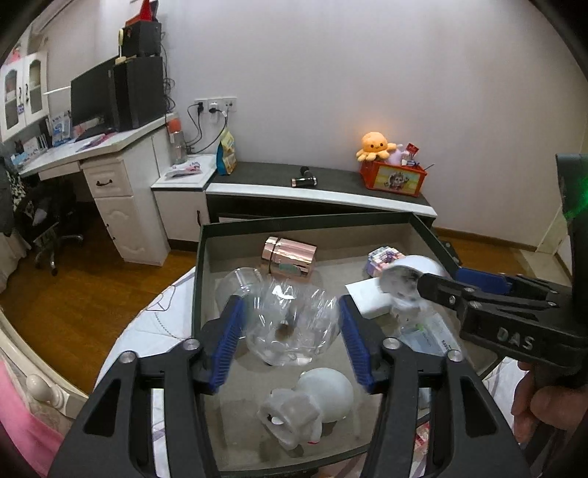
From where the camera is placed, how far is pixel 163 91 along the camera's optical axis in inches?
34.89

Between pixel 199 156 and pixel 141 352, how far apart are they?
1.24 meters

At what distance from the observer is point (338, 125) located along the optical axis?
3.599ft

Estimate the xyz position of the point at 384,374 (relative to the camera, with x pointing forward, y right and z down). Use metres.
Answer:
(0.063, 0.033, 0.045)

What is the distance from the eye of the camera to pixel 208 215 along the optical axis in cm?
106.8

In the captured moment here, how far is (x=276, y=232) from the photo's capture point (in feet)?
0.84

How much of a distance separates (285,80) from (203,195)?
28.30 inches

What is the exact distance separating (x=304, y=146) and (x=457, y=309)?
1229 mm

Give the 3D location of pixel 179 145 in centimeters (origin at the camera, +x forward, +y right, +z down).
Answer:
(107.2, -60.7, -53.4)

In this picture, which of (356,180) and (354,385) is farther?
(356,180)

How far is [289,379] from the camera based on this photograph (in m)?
0.17

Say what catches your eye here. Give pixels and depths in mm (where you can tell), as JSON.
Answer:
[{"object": "clear glass", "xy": [290, 324]}, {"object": "copper canister", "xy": [290, 257], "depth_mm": 226}, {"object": "dark tray", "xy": [279, 221], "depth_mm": 251}, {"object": "white figurine", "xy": [312, 401], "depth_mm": 120}]

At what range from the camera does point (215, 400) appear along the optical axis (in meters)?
0.15

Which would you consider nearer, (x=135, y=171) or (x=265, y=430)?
(x=265, y=430)

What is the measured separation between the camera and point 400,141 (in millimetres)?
1113

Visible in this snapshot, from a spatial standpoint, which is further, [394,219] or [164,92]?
[164,92]

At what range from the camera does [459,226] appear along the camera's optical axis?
57.71 inches

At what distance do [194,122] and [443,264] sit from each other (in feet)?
4.34
